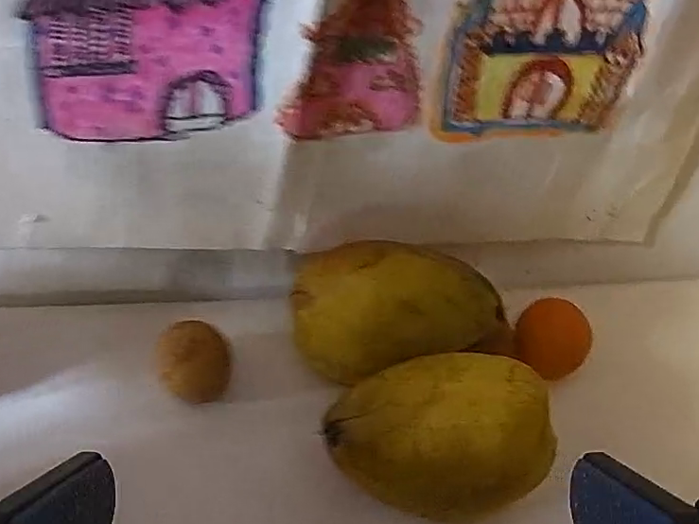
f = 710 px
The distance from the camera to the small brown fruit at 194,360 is 23 centimeters.
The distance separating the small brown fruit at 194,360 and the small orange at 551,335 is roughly 14 centimeters.
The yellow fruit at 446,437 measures 7 centimeters across.
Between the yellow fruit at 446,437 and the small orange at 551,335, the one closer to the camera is the yellow fruit.
